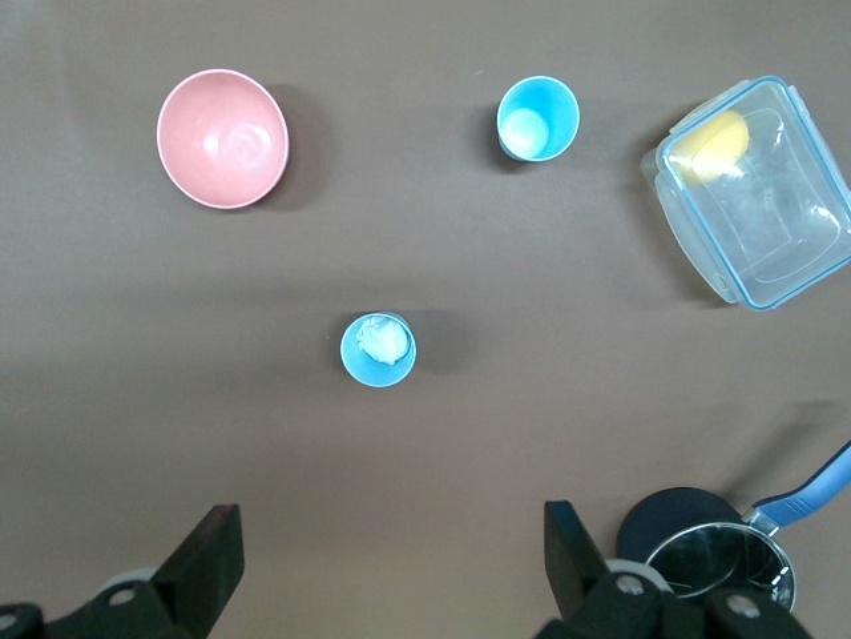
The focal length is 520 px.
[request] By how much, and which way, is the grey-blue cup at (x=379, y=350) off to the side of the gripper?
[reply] Left 1.7 inches
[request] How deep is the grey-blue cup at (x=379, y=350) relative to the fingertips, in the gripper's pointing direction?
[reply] 17.1 inches
